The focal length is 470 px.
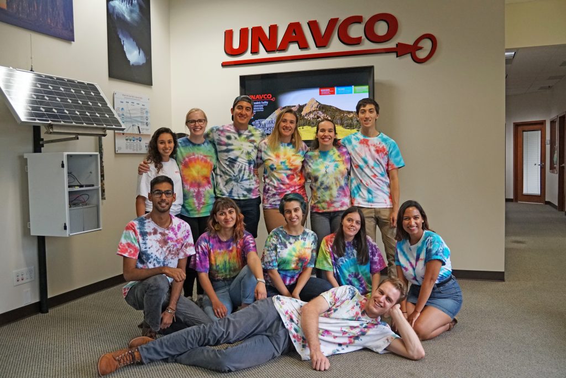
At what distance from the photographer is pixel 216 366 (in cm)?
243

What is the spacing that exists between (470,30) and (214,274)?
3.16 m

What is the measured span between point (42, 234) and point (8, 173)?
484mm

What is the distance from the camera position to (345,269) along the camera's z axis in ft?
9.90

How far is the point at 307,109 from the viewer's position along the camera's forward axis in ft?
15.1

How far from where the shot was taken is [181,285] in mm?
2844

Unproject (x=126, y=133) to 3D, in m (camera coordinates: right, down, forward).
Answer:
(-1.46, -0.52, 4.41)

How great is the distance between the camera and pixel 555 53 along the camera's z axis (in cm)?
685

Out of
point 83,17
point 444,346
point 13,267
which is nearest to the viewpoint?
point 444,346

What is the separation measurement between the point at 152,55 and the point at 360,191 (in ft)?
8.71

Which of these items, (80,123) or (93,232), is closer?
(80,123)

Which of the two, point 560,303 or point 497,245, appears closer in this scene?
point 560,303

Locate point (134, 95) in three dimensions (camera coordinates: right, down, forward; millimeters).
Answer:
(-1424, -893, 4492)

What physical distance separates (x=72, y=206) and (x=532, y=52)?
21.6 feet

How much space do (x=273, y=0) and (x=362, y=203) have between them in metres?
2.44

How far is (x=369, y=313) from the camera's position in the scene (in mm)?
2535

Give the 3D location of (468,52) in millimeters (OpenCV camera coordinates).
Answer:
(1690, -1240, 4270)

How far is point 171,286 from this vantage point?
9.49ft

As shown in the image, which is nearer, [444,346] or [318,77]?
[444,346]

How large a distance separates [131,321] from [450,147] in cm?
313

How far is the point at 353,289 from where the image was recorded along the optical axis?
2686mm

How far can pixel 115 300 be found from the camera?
12.7ft

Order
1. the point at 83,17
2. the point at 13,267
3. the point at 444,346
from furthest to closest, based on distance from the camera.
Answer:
the point at 83,17 → the point at 13,267 → the point at 444,346
